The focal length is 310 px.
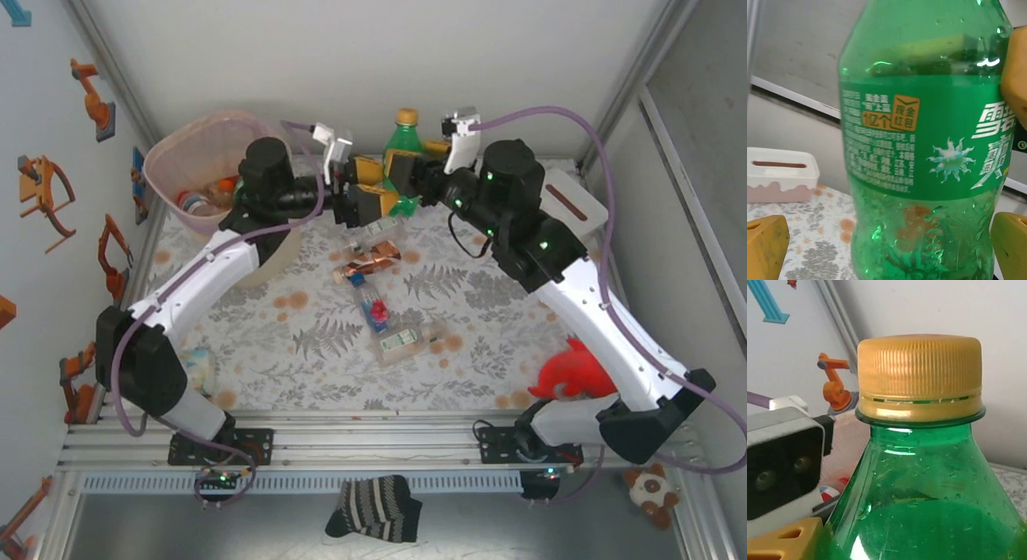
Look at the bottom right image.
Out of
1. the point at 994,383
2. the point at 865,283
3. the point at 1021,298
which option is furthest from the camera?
the point at 865,283

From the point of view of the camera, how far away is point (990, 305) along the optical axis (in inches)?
22.40

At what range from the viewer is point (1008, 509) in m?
0.079

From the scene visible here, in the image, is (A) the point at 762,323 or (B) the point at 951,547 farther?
(A) the point at 762,323

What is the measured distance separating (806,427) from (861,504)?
80 mm

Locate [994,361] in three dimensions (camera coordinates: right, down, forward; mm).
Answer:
(225, -123, 630)

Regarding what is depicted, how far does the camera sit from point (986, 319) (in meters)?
0.591

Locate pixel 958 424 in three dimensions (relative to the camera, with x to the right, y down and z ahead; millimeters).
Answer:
(18, 1, 75)

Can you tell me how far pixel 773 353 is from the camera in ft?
2.377

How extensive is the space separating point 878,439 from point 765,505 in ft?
0.313

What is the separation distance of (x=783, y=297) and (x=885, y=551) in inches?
29.76

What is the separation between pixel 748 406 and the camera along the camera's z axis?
2.311ft

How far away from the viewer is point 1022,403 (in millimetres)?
641

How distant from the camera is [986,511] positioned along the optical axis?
73 mm

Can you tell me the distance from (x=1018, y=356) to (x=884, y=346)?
58.5cm

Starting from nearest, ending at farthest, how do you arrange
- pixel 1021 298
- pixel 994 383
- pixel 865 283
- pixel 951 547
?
pixel 951 547 < pixel 1021 298 < pixel 994 383 < pixel 865 283

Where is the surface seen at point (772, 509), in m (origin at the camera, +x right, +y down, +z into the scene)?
(-0.055, 0.043, 0.156)

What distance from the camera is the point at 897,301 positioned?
2.387 ft

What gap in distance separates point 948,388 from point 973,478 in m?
0.023

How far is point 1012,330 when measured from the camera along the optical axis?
22.28 inches

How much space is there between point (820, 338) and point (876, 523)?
2.530 ft

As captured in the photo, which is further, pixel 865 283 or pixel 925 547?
pixel 865 283

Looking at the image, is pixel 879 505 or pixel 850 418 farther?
pixel 850 418
